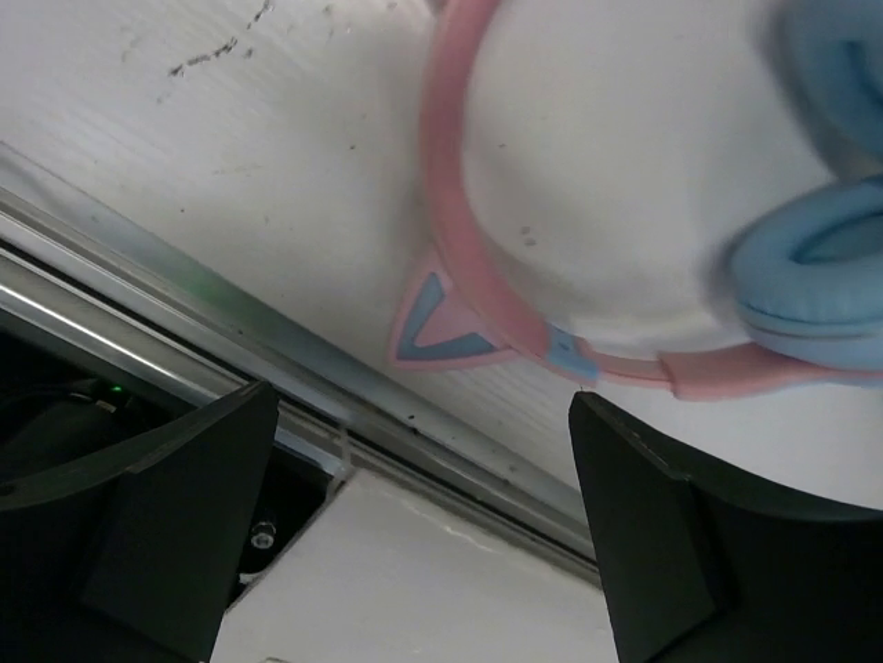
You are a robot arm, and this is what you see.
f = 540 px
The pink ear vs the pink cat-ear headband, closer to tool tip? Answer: pink ear
